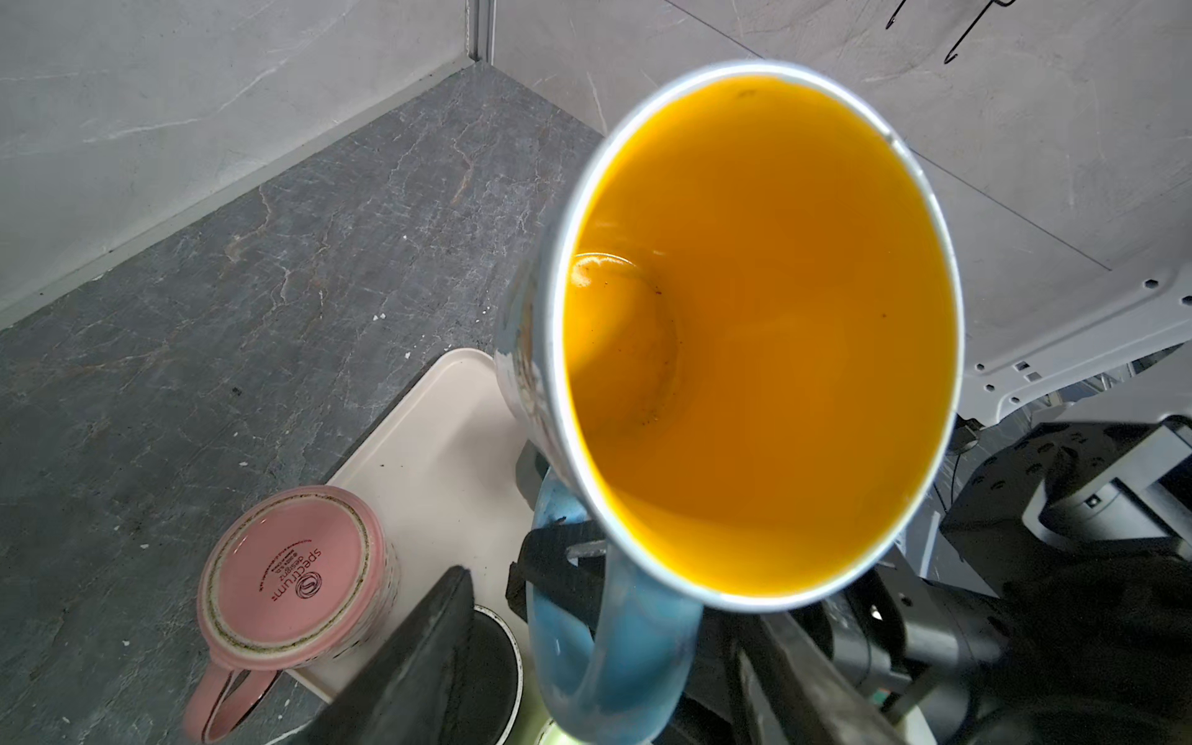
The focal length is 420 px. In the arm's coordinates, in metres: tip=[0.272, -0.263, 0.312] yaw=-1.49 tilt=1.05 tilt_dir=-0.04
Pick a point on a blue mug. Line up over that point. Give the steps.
Blue mug: at (614, 678)
Going straight down, the gripper lands at: (571, 603)
Error right in the image: about 0.003 m
Error up in the image: about -0.014 m
Image right, in the arm's axes = (cos(yaw), sin(yaw)) = (cos(-1.49), sin(-1.49)) = (0.081, -0.997)
Image up, in the arm's axes = (-sin(yaw), cos(yaw)) = (0.997, 0.081)
Move = error right * image right + error up * image up = 0.003 * (0.081, -0.997) + (-0.014) * (0.997, 0.081) = (-0.014, -0.004) m
Target = tip + move = (0.272, -0.263) + (-0.014, -0.004) = (0.258, -0.267) m
Distance to move = sqrt((-0.014)^2 + (-0.004)^2) = 0.015 m
Already lined up (within 0.02 m)? 0.015 < 0.02, so yes
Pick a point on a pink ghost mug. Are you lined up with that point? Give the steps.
Pink ghost mug: at (300, 572)
Going straight down, the gripper lands at: (571, 603)
Error right in the image: about -0.126 m
Error up in the image: about 0.022 m
Image right, in the arm's axes = (cos(yaw), sin(yaw)) = (cos(-1.49), sin(-1.49)) = (0.081, -0.997)
Image up, in the arm's axes = (-sin(yaw), cos(yaw)) = (0.997, 0.081)
Move = error right * image right + error up * image up = -0.126 * (0.081, -0.997) + 0.022 * (0.997, 0.081) = (0.012, 0.127) m
Target = tip + move = (0.272, -0.263) + (0.012, 0.127) = (0.284, -0.136) m
Distance to move = sqrt(0.012^2 + 0.127^2) = 0.128 m
Lined up (within 0.02 m)? 0.128 >= 0.02, so no
